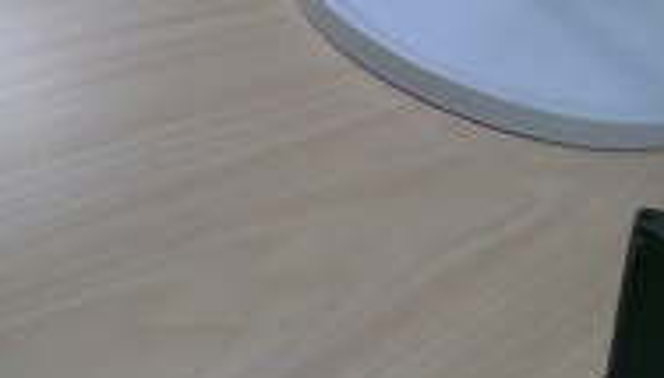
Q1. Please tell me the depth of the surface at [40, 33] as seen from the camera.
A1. 271 mm or so.

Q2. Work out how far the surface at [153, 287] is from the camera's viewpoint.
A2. Around 202 mm.

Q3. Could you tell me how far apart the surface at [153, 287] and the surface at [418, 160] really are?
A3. I'd say 106 mm.

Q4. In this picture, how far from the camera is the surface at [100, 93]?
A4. Estimated at 253 mm.

